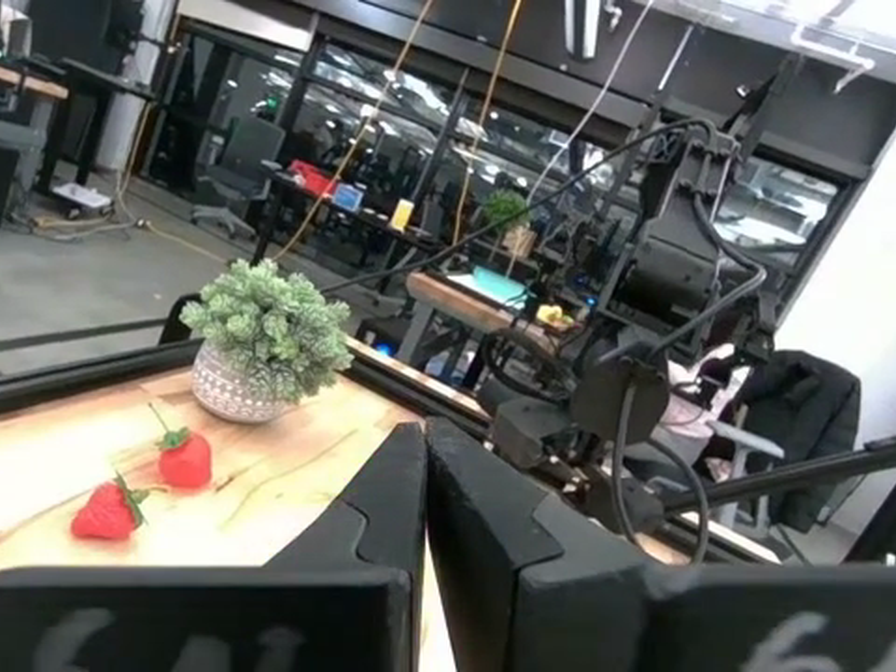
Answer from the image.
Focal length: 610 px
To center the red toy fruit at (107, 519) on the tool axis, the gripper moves six inches left and six inches down.
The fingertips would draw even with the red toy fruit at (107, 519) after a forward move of eight inches.
